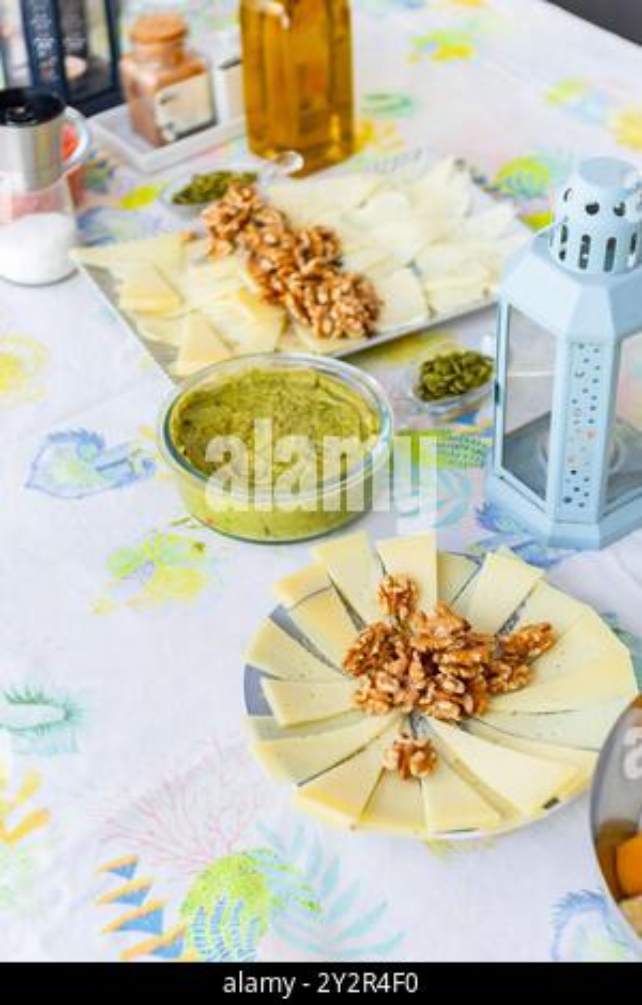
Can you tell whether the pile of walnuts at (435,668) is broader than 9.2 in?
No

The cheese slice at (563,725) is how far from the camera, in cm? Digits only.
126.7

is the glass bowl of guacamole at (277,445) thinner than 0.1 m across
No

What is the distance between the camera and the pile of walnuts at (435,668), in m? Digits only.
1.293

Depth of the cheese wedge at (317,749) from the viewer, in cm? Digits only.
126.0

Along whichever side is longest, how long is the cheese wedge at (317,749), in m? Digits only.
0.084

